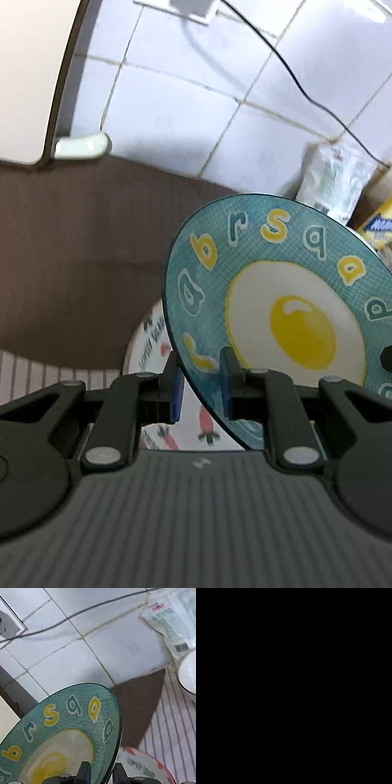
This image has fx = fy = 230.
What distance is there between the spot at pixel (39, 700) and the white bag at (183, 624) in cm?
36.8 centimetres

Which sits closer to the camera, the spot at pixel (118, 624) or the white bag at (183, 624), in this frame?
the white bag at (183, 624)

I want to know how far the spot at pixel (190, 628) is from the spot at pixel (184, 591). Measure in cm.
6.6 centimetres

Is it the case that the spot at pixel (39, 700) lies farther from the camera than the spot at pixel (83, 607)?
yep

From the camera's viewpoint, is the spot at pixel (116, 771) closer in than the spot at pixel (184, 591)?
yep

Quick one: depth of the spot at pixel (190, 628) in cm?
35.9 centimetres

